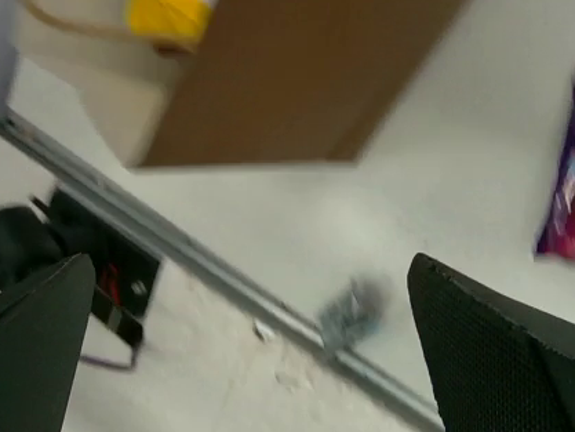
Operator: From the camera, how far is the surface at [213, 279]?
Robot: Its depth is about 21.7 in.
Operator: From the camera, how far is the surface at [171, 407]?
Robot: Its depth is about 23.3 in.
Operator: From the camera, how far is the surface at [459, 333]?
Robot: Its depth is about 4.5 in.
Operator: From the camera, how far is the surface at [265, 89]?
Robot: Its depth is about 11.2 in.
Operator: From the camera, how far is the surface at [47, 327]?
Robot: Its depth is about 4.5 in.
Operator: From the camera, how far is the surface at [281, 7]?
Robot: Its depth is about 9.7 in.
